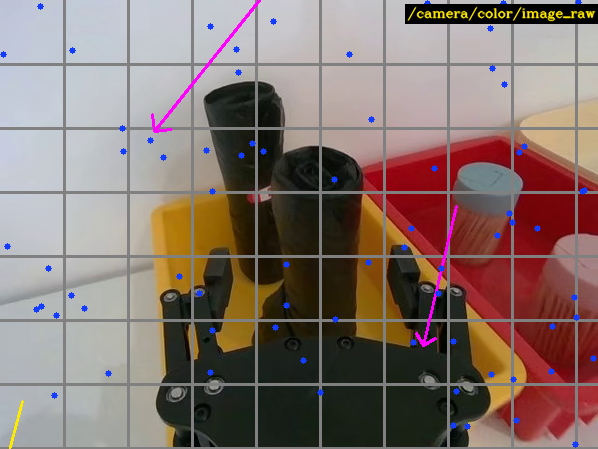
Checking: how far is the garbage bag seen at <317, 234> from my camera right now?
6.8 inches
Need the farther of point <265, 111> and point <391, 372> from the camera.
point <265, 111>
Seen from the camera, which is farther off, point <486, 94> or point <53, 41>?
point <486, 94>
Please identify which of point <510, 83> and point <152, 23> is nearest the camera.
point <152, 23>
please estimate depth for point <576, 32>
14.7 inches
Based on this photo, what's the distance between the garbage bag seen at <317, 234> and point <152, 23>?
8.1 inches
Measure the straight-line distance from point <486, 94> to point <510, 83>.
1.2 inches
